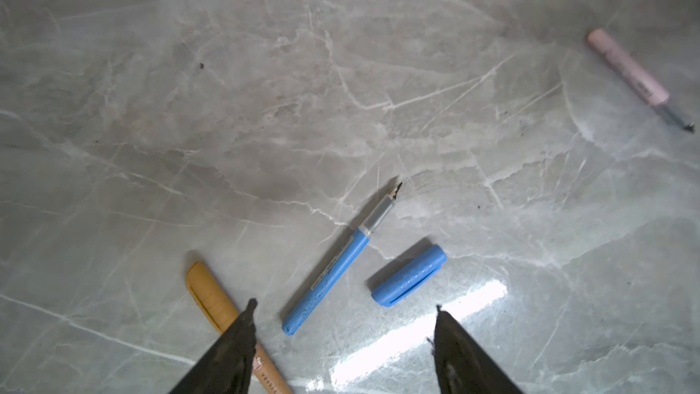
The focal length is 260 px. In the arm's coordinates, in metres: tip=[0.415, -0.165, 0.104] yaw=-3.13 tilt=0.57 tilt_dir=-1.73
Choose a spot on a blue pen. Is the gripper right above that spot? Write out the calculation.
Blue pen: at (357, 242)
Going straight down, the gripper lands at: (328, 273)
Error right in the picture: about 0.020 m
Error up in the picture: about 0.019 m
Picture right, in the arm's axes = (cos(yaw), sin(yaw)) = (cos(-3.13), sin(-3.13)) = (-1.000, -0.012)
Picture up, in the arm's axes = (-sin(yaw), cos(yaw)) = (0.012, -1.000)
Move = error right * picture right + error up * picture up = 0.020 * (-1.000, -0.012) + 0.019 * (0.012, -1.000) = (-0.020, -0.019) m
Target = tip + move = (0.415, -0.165) + (-0.020, -0.019) = (0.395, -0.184) m
Distance to move = sqrt((-0.020)^2 + (-0.019)^2) = 0.028 m
Lined up (within 0.02 m)? 0.028 >= 0.02, so no
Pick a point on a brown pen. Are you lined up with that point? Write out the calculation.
Brown pen: at (212, 300)
Going straight down, the gripper lands at: (328, 273)
Error right in the picture: about -0.074 m
Error up in the picture: about -0.013 m
Picture right, in the arm's axes = (cos(yaw), sin(yaw)) = (cos(-3.13), sin(-3.13)) = (-1.000, -0.012)
Picture up, in the arm's axes = (-sin(yaw), cos(yaw)) = (0.012, -1.000)
Move = error right * picture right + error up * picture up = -0.074 * (-1.000, -0.012) + (-0.013) * (0.012, -1.000) = (0.074, 0.014) m
Target = tip + move = (0.415, -0.165) + (0.074, 0.014) = (0.489, -0.151) m
Distance to move = sqrt(0.074^2 + 0.014^2) = 0.075 m
Lined up (within 0.02 m)? 0.075 >= 0.02, so no
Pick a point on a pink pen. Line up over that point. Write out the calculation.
Pink pen: at (647, 87)
Going straight down, the gripper lands at: (328, 273)
Error right in the picture: about 0.267 m
Error up in the picture: about 0.135 m
Picture right, in the arm's axes = (cos(yaw), sin(yaw)) = (cos(-3.13), sin(-3.13)) = (-1.000, -0.012)
Picture up, in the arm's axes = (-sin(yaw), cos(yaw)) = (0.012, -1.000)
Move = error right * picture right + error up * picture up = 0.267 * (-1.000, -0.012) + 0.135 * (0.012, -1.000) = (-0.265, -0.138) m
Target = tip + move = (0.415, -0.165) + (-0.265, -0.138) = (0.150, -0.303) m
Distance to move = sqrt((-0.265)^2 + (-0.138)^2) = 0.299 m
Already lined up (within 0.02 m)? 0.299 >= 0.02, so no
